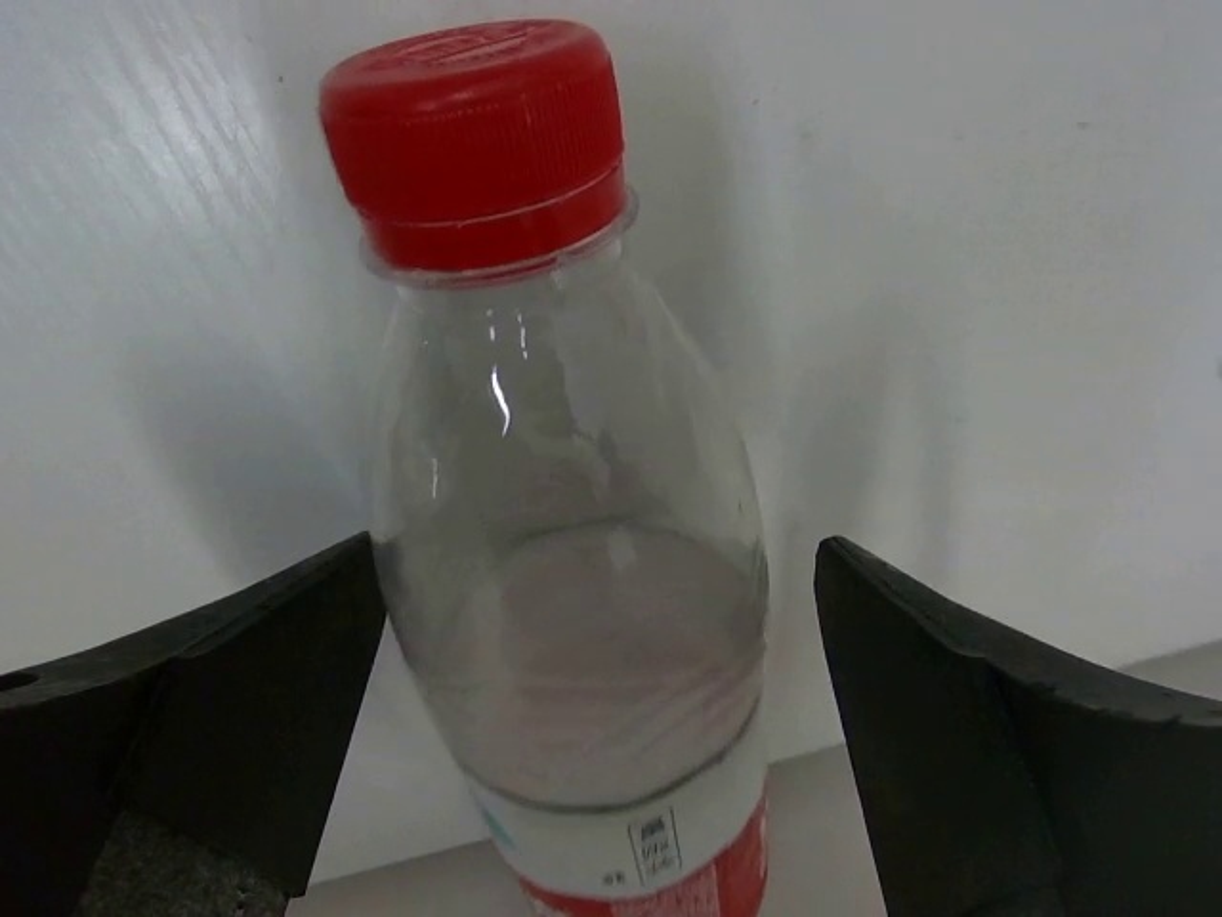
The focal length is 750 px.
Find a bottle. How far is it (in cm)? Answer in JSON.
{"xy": [575, 568], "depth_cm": 10.9}
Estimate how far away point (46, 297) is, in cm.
11.7
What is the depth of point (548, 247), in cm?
8.7
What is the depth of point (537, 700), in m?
0.112
